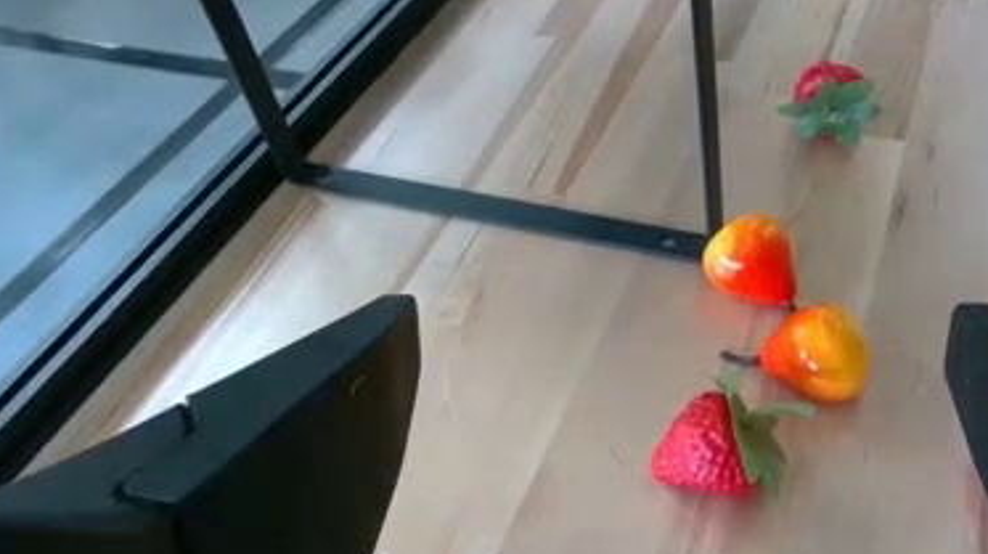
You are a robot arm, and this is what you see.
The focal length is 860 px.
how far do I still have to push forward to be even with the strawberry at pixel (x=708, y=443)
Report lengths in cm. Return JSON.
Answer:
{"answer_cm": 11.9}
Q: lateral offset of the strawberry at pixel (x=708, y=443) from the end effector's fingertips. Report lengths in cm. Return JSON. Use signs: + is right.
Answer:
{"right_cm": 1.7}
